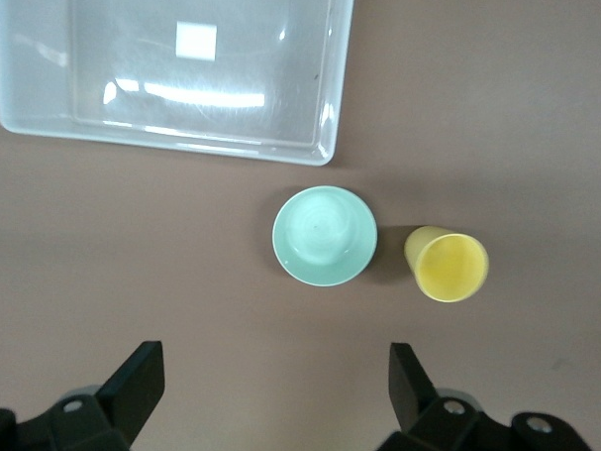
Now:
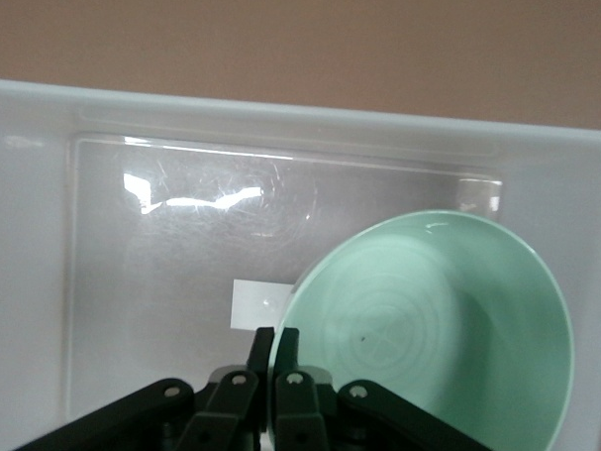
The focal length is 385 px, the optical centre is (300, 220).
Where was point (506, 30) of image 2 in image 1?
out of view
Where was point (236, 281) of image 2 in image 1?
[178, 22]
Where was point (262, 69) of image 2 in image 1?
out of view
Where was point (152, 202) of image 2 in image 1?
out of view
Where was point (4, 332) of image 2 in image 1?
[35, 30]
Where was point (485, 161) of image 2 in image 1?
out of view
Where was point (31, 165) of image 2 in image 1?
out of view
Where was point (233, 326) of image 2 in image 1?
[177, 55]
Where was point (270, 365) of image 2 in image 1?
on the gripper
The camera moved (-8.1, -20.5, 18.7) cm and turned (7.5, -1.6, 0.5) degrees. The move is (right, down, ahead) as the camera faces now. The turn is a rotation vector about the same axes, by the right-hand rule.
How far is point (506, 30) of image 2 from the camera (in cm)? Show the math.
Same point in image 1: out of view, so can't triangulate
Depth by eye ≈ 25.0 cm
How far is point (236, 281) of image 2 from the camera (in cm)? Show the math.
Same point in image 1: (178, 22)
Lens distortion: small
With the camera's turn undone = (178, 22) rotated by (-7.5, 1.6, -0.5) degrees = (195, 84)
Shift in y = 84 - 281 = -197 px
Pixels from centre = 84 - 220 = -136 px
Depth = (focal length * move down - pixels from centre * move ahead) / shift = (385 * (-20.5) - (-136) * 18.7) / (-197) = (-7892.5 - (-2543.2)) / (-197) = -5349.3 / (-197) = 27.2 cm
